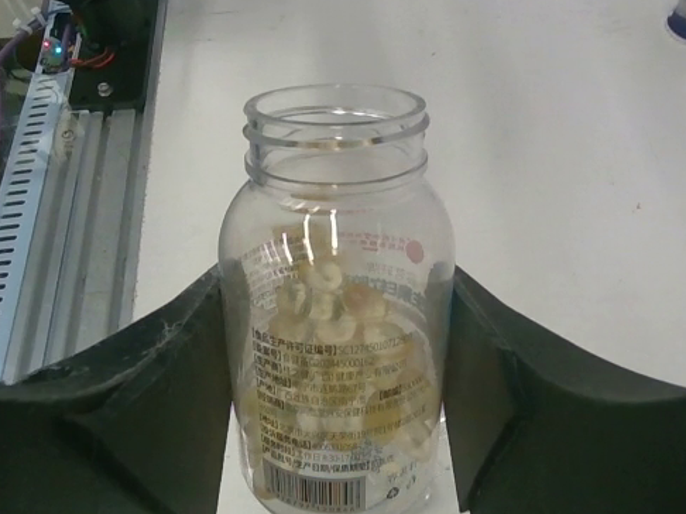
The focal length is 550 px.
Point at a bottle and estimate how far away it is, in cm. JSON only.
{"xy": [338, 267], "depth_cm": 10.2}
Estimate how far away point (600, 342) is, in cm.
39.3
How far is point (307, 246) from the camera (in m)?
0.102
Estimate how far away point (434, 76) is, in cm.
53.0
